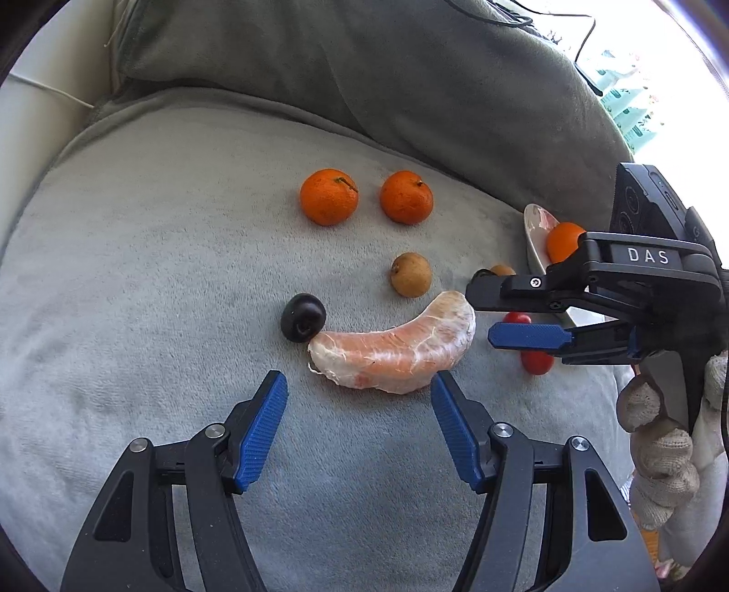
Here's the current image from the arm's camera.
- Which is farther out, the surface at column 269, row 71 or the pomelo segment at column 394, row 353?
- The surface at column 269, row 71
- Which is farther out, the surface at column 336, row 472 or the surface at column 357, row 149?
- The surface at column 357, row 149
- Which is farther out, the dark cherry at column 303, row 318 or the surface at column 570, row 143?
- The surface at column 570, row 143
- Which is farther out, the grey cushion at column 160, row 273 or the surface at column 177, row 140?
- The surface at column 177, row 140
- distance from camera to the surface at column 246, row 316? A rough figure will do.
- Around 13 centimeters
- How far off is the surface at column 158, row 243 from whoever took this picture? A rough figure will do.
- Around 13 centimeters
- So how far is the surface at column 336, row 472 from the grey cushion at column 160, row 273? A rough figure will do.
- Around 14 centimeters
